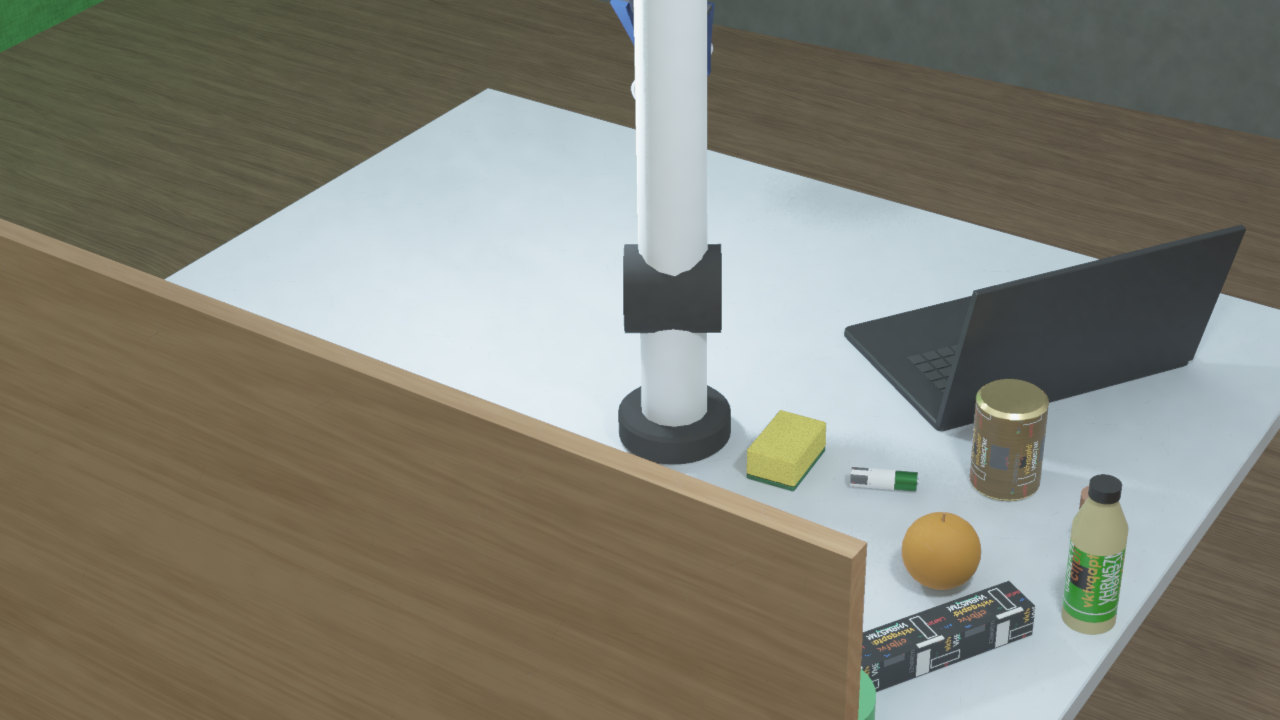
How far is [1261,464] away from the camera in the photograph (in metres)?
3.647

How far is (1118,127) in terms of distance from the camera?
4815mm

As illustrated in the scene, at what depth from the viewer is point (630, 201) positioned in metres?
2.694

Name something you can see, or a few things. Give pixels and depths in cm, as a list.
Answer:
- can [1008, 439]: 206.9 cm
- sponge [786, 450]: 213.3 cm

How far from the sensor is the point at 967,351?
2133mm

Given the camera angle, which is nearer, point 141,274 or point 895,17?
point 141,274

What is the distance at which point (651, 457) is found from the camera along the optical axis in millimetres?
2179

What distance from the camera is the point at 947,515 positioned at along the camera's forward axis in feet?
6.496

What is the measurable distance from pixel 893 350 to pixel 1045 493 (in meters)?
0.299

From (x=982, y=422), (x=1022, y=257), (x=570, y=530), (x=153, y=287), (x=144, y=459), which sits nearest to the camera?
(x=570, y=530)

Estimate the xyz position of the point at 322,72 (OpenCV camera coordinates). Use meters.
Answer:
(-0.813, -0.736, 5.170)

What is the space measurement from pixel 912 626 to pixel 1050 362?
1.472 ft

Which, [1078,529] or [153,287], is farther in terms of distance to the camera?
[1078,529]

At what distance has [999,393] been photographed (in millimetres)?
2089

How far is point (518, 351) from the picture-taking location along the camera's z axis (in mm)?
2382

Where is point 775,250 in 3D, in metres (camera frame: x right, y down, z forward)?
(0.173, -0.140, 2.575)

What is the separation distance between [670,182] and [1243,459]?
69.3 centimetres

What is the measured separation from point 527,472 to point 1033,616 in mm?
708
